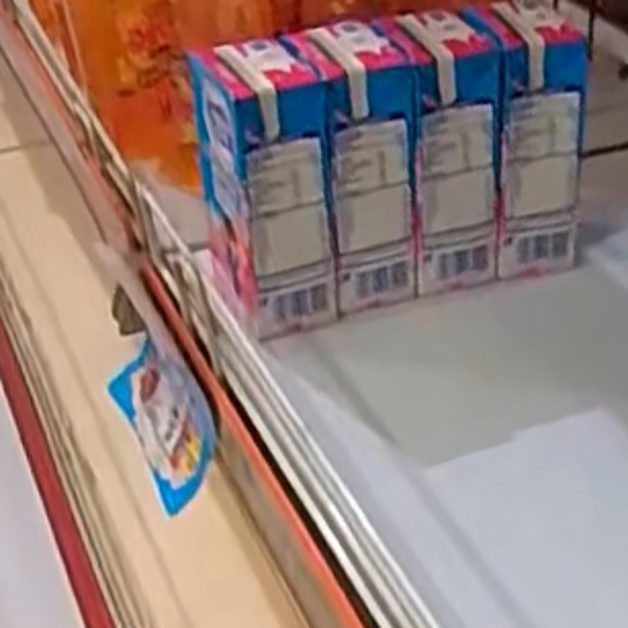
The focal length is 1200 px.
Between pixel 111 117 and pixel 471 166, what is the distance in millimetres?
228

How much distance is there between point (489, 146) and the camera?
50.3 centimetres

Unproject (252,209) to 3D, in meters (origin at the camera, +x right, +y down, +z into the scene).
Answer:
(-0.024, -0.041, 0.482)

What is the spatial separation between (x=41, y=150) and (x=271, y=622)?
0.691 metres

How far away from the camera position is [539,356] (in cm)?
49.6

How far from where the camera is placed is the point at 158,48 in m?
0.612

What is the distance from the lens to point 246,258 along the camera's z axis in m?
0.495

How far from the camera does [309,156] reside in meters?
0.476

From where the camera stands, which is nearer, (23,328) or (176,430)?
(176,430)

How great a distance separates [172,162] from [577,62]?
0.237 m

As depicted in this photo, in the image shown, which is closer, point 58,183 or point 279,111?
point 279,111

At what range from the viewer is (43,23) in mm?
779

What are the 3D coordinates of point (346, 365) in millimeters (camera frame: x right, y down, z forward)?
(14, 21, 499)

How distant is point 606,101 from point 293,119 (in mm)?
314

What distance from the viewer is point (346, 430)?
1.506ft

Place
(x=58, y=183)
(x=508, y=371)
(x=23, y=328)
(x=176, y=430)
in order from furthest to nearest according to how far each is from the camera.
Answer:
(x=58, y=183) > (x=23, y=328) > (x=176, y=430) > (x=508, y=371)

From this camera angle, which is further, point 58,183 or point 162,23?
point 58,183

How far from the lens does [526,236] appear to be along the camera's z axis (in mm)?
534

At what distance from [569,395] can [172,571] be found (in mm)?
553

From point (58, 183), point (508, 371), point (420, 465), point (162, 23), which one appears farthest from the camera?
point (58, 183)

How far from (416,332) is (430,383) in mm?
33

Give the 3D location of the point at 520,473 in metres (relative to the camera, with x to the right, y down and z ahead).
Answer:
(0.076, 0.059, 0.438)

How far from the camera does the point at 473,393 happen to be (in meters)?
0.475
